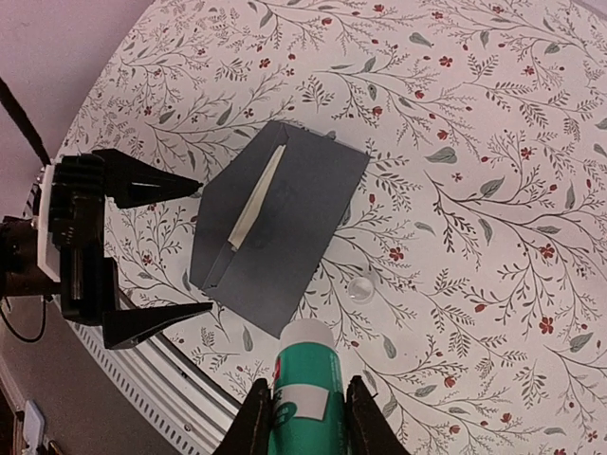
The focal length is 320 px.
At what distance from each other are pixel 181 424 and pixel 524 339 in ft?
1.378

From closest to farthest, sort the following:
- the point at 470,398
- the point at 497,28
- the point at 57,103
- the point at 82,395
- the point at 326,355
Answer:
1. the point at 326,355
2. the point at 470,398
3. the point at 497,28
4. the point at 82,395
5. the point at 57,103

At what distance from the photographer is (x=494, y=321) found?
273 mm

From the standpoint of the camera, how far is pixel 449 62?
1.068ft

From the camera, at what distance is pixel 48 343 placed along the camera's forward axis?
462 mm

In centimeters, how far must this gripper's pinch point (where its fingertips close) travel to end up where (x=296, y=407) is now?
2.0

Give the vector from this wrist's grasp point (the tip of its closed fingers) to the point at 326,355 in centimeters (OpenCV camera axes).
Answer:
(0.6, -0.9, 0.7)

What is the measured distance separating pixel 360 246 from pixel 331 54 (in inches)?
9.65

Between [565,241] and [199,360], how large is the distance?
1.435ft

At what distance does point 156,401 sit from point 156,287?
0.531ft

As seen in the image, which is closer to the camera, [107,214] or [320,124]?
[320,124]

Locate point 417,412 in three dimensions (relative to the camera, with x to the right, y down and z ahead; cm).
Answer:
(11.5, 19.1, 27.9)

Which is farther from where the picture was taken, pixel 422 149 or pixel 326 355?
pixel 422 149

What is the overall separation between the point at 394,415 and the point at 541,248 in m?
0.228

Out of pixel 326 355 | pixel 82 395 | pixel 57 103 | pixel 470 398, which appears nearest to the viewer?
pixel 326 355

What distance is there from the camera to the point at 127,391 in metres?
0.385

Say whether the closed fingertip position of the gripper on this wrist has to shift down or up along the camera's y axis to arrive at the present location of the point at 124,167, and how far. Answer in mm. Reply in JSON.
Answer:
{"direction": "up", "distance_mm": 95}

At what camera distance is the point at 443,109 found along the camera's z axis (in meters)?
0.320

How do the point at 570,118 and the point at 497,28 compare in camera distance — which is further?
the point at 497,28

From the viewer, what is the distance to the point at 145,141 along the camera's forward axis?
1.457 ft

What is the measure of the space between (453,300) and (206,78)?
0.433m

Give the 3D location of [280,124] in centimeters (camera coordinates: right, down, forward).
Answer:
(-2.8, -11.7, 36.4)

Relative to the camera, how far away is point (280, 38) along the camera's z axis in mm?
401

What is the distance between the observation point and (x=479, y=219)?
293mm

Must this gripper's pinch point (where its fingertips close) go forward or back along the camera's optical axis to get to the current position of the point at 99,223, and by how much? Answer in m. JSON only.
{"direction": "forward", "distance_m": 0.094}

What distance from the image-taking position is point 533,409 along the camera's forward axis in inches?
9.46

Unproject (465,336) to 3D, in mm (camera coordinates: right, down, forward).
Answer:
(158, 109, 280)
